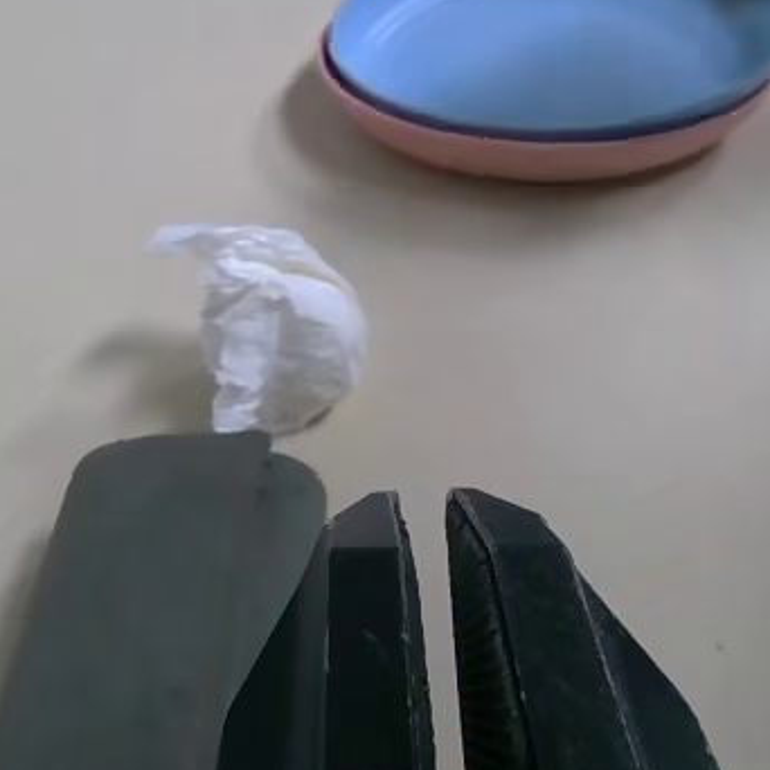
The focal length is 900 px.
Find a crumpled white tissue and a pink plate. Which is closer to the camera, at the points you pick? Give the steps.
Crumpled white tissue: pixel (269, 325), depth ≈ 22.9 cm
Pink plate: pixel (521, 145), depth ≈ 30.7 cm
Comparison: 22.9 < 30.7
Closer to the camera: crumpled white tissue
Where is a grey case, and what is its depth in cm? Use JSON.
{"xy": [127, 663], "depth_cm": 16.9}
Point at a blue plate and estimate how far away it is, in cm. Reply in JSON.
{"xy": [566, 23], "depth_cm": 39.5}
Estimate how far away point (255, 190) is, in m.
0.34
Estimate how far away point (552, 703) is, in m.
0.06
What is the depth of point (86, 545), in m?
0.19
